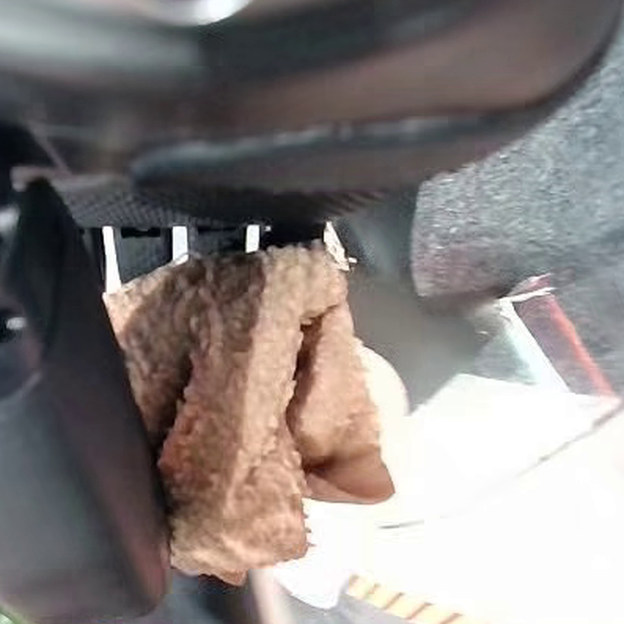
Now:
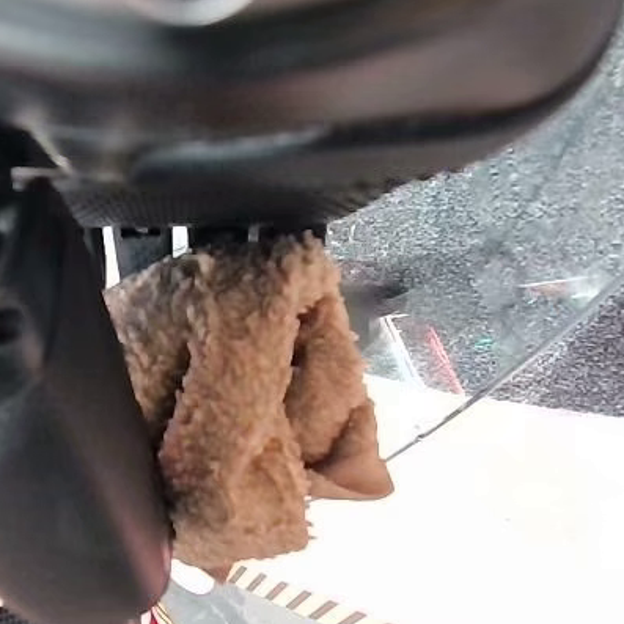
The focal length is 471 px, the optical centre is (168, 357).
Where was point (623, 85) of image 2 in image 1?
out of view
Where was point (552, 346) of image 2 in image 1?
out of view
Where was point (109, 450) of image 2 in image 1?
on the gripper
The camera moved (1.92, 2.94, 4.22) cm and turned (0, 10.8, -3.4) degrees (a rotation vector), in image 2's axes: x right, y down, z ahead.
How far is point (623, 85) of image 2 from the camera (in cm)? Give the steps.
Same point in image 1: out of view, so can't triangulate
Estimated depth ≈ 45.8 cm
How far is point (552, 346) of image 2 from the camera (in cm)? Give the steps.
Same point in image 1: out of view, so can't triangulate
Estimated depth ≈ 57.7 cm
